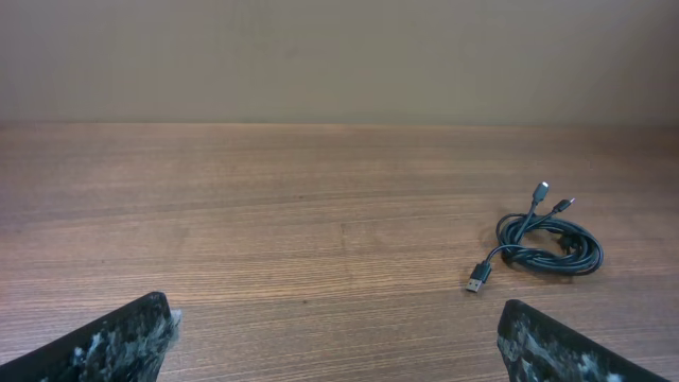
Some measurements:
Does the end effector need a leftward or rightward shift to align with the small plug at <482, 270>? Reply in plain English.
To center on the small plug at <482, 270>, the arm must translate right.

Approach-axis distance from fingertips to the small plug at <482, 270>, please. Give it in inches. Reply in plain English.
The approach-axis offset between the TCP and the small plug at <482, 270> is 7.5 inches.

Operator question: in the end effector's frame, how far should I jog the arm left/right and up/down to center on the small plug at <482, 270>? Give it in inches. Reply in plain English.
To center the small plug at <482, 270> on the tool axis, the gripper moves 5.4 inches to the right and 5.5 inches down.

